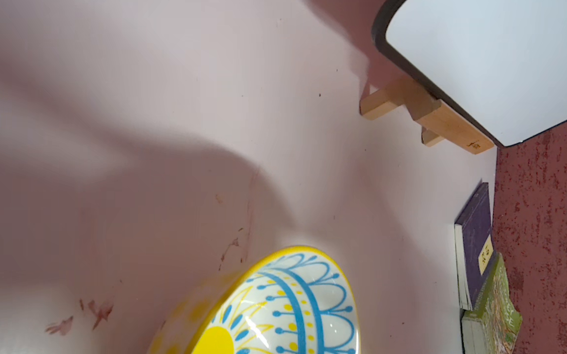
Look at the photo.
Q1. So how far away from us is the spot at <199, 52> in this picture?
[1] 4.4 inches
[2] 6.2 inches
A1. 2

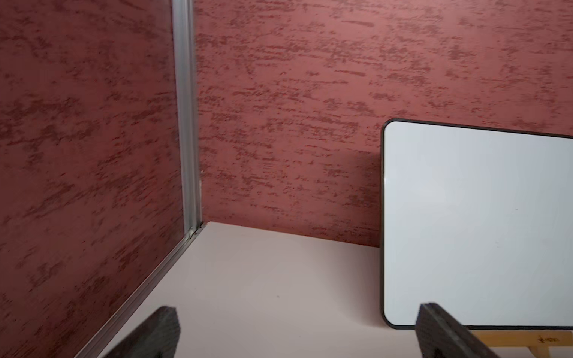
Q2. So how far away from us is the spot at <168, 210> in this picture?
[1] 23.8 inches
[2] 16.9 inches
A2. 1

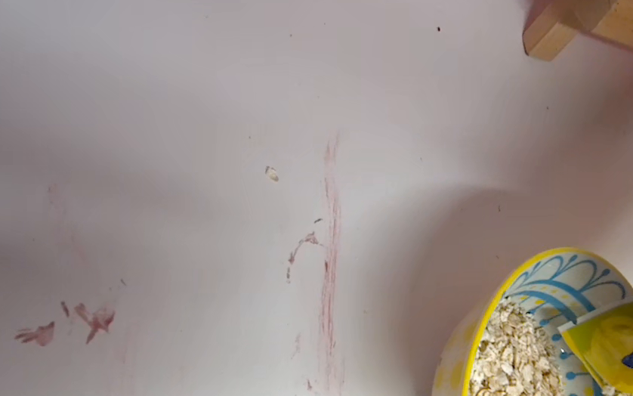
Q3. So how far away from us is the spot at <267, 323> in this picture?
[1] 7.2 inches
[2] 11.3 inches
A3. 1

